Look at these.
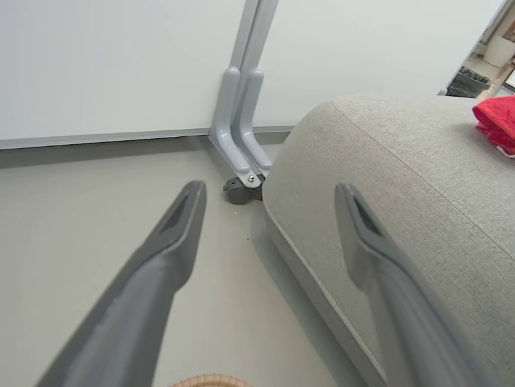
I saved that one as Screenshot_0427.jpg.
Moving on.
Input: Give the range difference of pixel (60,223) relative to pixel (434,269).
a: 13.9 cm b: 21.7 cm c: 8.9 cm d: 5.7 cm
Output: b
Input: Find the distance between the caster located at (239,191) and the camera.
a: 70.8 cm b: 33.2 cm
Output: a
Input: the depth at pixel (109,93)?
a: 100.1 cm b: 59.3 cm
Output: b
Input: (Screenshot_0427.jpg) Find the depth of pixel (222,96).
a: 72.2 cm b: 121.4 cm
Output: a
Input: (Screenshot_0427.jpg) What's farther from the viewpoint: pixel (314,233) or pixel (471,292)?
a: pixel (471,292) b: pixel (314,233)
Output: b
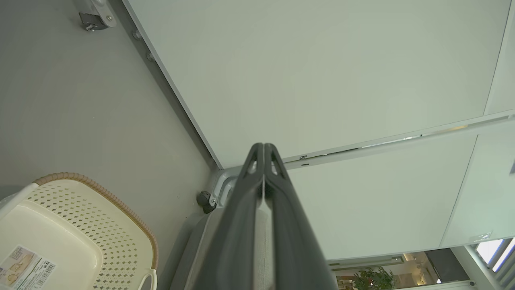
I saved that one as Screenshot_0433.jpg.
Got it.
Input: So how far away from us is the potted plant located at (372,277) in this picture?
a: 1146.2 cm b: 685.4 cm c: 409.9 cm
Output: c
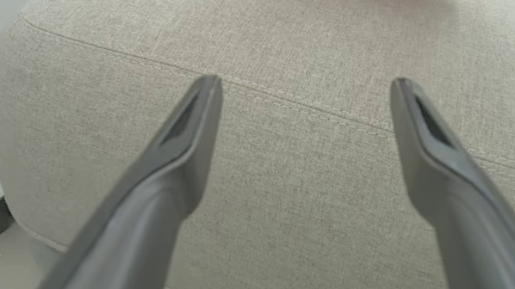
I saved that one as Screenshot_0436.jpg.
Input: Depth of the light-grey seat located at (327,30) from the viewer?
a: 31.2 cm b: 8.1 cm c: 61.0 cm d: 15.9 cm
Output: a
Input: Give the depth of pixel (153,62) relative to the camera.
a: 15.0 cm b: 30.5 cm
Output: b
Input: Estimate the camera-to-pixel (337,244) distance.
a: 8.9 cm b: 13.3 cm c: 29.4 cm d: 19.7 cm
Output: c
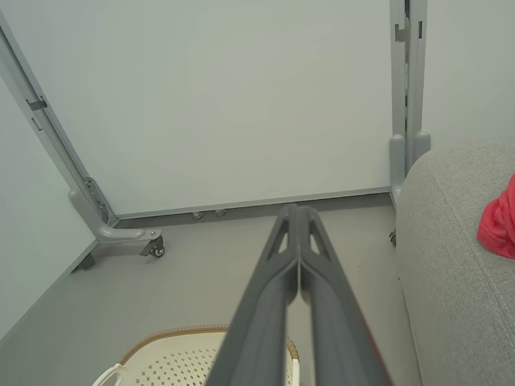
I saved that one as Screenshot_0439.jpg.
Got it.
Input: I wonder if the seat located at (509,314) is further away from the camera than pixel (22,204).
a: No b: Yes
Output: a
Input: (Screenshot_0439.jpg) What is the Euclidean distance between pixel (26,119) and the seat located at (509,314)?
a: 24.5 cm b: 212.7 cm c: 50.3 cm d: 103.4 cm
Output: d
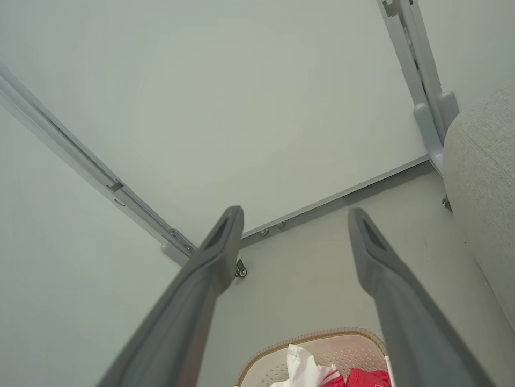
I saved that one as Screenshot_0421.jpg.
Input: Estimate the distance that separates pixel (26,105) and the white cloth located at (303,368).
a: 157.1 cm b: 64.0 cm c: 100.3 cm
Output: c
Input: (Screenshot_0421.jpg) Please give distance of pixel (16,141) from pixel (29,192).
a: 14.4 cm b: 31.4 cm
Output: a
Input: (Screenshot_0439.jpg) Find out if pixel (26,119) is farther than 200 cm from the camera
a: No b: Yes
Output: a
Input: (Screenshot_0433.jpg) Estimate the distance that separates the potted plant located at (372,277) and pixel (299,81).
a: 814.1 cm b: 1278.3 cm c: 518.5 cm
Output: c
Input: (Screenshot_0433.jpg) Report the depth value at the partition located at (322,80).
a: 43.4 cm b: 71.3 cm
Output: b
